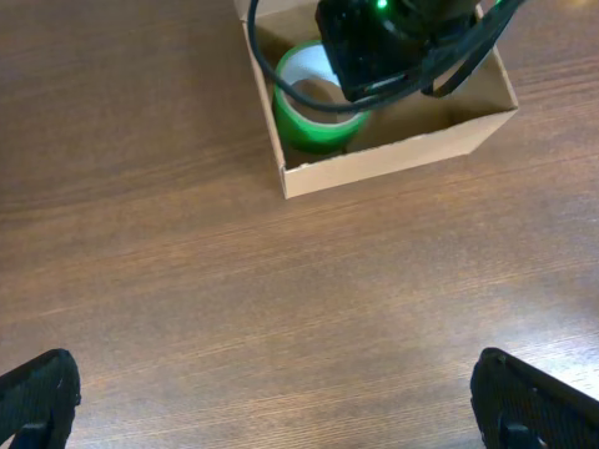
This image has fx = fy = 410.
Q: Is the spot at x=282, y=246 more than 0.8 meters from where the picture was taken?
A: no
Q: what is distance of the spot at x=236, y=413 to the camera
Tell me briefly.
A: Maybe 0.377 meters.
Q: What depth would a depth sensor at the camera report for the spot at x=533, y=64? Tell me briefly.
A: 0.437 meters or so.
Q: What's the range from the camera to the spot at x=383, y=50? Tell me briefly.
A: The spot at x=383, y=50 sits about 0.265 meters away.
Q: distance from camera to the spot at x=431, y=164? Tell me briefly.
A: 0.419 meters from the camera.
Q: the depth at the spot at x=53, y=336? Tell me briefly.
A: The depth is 0.392 meters.
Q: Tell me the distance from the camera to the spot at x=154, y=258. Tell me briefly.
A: It's 0.405 meters away.
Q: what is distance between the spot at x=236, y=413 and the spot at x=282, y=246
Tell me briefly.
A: About 0.164 meters apart.
